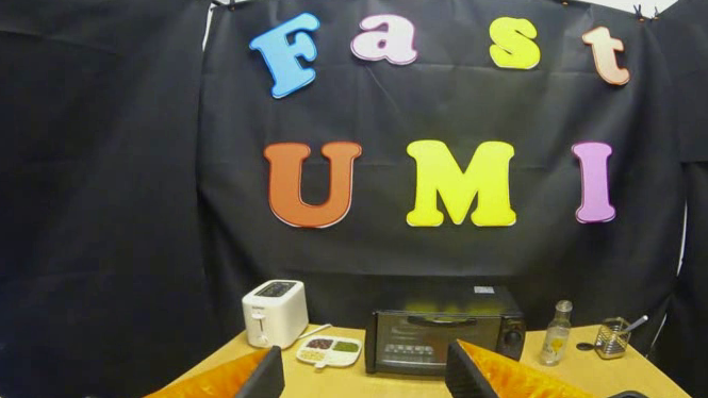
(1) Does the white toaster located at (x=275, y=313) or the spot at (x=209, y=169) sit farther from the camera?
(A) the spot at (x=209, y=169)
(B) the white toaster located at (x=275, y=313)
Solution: A
